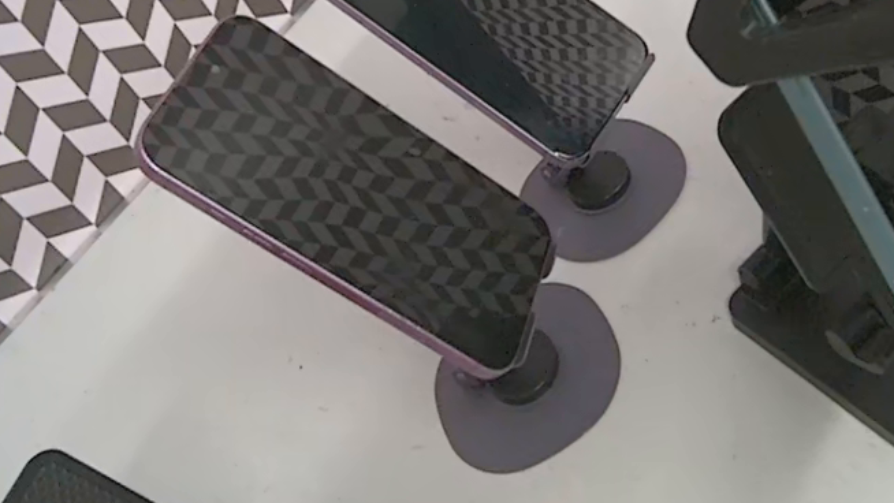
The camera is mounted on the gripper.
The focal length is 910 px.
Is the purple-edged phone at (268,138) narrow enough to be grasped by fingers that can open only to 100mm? yep
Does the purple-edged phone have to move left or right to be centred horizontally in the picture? right
